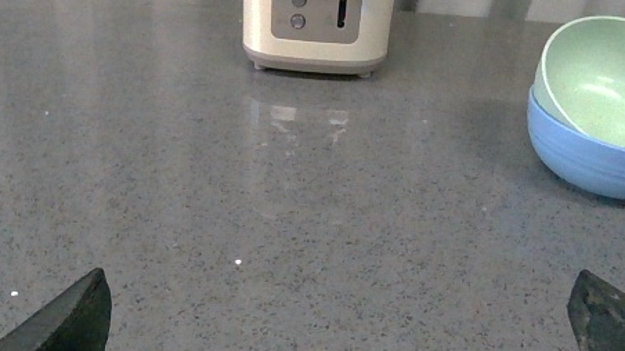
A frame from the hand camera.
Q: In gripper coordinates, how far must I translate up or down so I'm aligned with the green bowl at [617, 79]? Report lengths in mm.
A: 86 mm down
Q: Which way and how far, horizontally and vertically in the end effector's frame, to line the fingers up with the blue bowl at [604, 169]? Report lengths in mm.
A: 206 mm to the right; 110 mm down
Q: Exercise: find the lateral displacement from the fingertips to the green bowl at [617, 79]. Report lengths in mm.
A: 263 mm to the right
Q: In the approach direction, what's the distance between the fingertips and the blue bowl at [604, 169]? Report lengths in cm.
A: 24.0 cm
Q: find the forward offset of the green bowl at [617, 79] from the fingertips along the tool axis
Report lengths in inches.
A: 13.6 in
